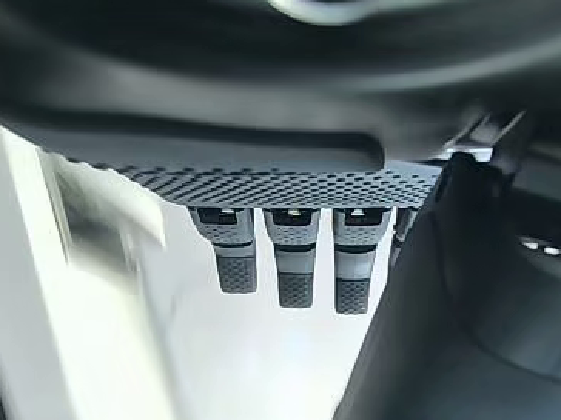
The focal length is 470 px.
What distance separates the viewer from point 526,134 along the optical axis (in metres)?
0.053

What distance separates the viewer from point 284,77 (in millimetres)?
54

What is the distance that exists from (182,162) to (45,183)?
31.2 cm

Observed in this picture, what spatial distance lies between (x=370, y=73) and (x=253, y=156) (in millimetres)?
20

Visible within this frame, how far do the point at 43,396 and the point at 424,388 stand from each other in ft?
1.068

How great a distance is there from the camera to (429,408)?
6.2 centimetres

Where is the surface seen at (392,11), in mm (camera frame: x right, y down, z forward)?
(11, -19, 49)

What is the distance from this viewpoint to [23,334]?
1.049 feet

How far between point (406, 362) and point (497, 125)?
0.111 ft

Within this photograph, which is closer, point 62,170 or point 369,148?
point 369,148

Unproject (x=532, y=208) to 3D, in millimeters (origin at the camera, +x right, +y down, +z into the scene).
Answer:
(30, 0, 53)

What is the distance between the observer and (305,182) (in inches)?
3.30

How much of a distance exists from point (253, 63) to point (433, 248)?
32 millimetres

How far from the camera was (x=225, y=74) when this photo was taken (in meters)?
0.054

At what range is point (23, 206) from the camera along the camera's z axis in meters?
0.331

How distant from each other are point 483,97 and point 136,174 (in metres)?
0.066

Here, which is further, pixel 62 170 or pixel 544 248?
pixel 62 170

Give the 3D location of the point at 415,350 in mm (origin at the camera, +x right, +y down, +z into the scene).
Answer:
(19, 20, 63)

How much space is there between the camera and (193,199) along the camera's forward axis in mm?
124

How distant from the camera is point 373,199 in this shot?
118 millimetres

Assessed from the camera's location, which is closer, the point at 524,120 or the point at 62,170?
the point at 524,120
